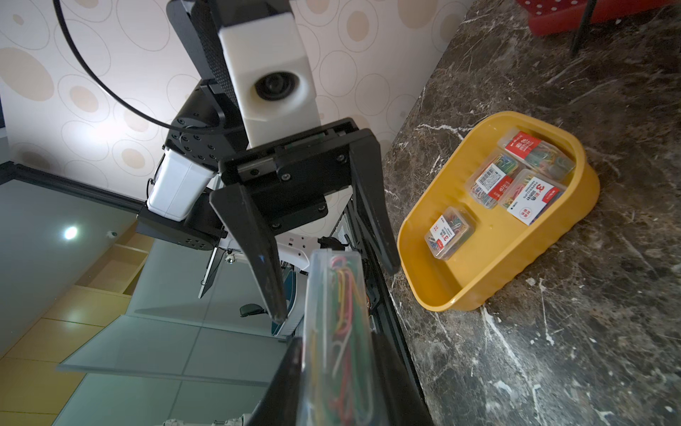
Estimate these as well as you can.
[request] Could you tell me the width of the storage box?
[reply] Approx. 16.5 cm.
[request] Please tell me the depth of the storage box as seen from the camera.
[reply] Approx. 27.9 cm.
